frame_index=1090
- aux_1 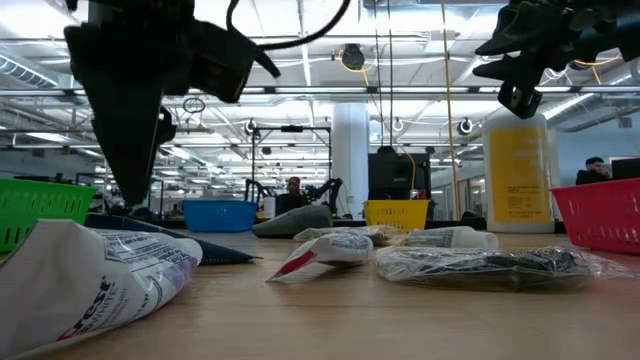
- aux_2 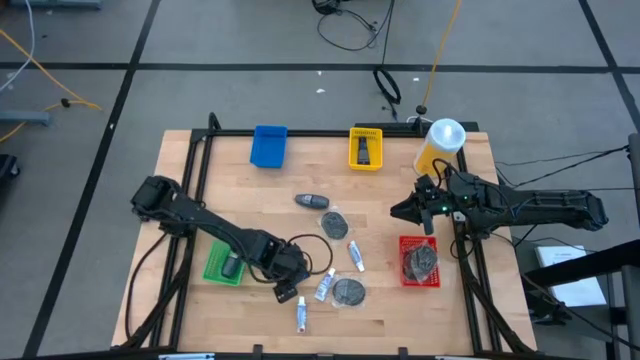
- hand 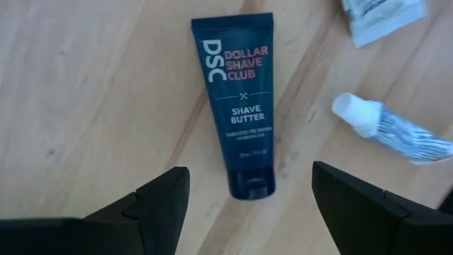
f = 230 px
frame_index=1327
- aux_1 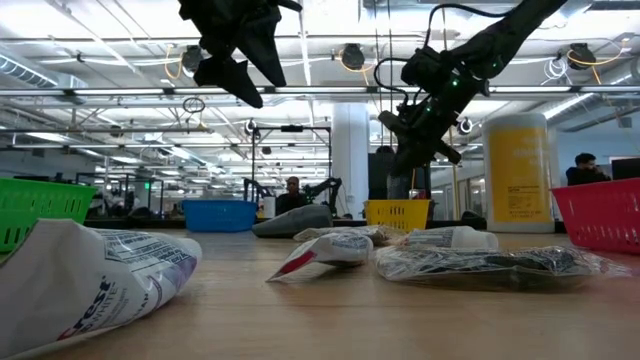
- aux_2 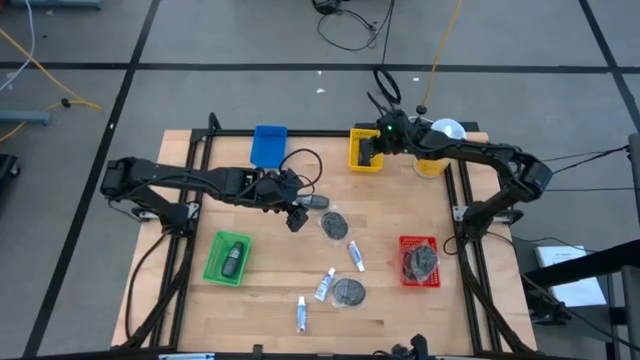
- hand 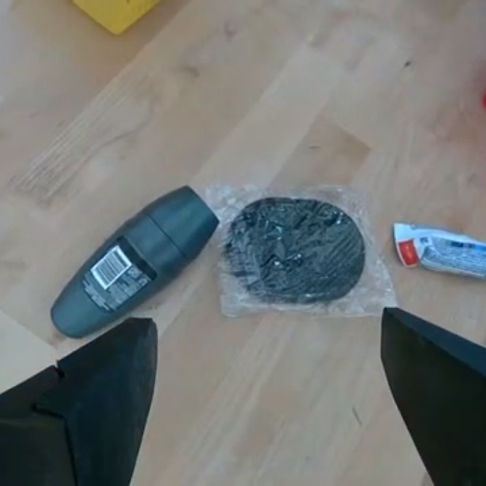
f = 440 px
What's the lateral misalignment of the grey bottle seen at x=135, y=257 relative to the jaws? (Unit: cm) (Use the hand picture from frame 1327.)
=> 6.2 centimetres left
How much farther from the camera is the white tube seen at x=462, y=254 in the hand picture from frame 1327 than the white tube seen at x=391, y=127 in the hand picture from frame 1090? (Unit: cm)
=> 16.0 centimetres
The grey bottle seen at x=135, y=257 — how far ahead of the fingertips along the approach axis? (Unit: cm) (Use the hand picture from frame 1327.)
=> 13.7 centimetres
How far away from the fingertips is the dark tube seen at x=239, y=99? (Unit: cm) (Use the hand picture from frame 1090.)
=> 3.9 centimetres
